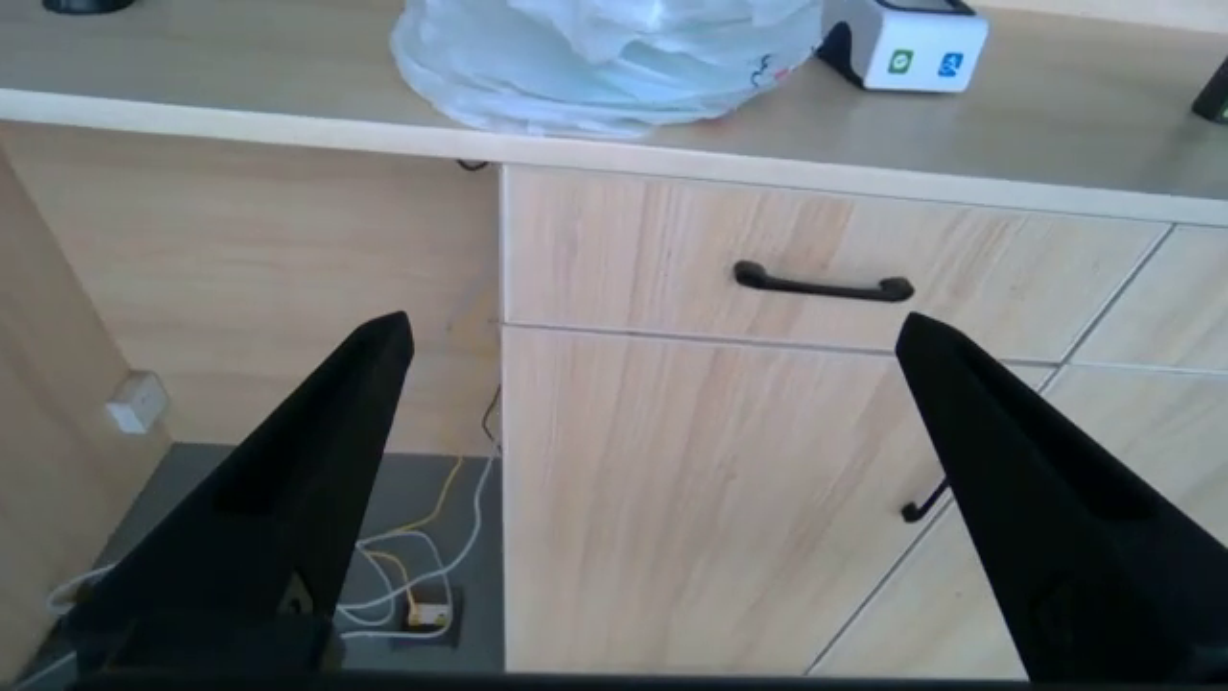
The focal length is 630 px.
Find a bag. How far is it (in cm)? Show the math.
Position in the image: (607, 68)
Opposite edges: (400, 68), (793, 68)
Size in pixels = 793 - 400 = 393 px
True size ≈ 22.3 cm
Depth = focal length × true size / size in pixels = 630 × 22.3 / 393 = 35.7 cm
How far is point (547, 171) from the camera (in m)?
0.360
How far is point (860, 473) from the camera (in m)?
0.573
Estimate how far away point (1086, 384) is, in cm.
49.5
